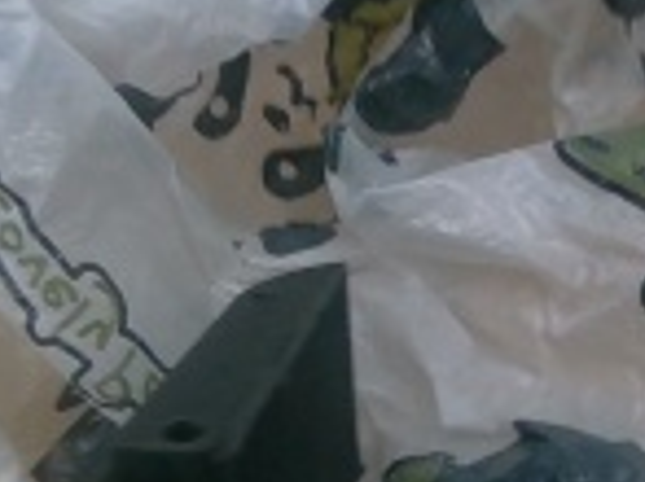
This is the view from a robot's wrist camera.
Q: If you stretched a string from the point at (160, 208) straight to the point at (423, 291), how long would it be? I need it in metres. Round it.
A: 0.03 m
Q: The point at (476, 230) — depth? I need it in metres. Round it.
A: 0.11 m
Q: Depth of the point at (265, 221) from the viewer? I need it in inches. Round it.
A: 5 in
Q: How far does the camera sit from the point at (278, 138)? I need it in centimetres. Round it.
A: 12 cm
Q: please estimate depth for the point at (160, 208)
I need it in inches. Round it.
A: 5 in
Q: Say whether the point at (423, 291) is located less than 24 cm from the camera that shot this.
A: yes
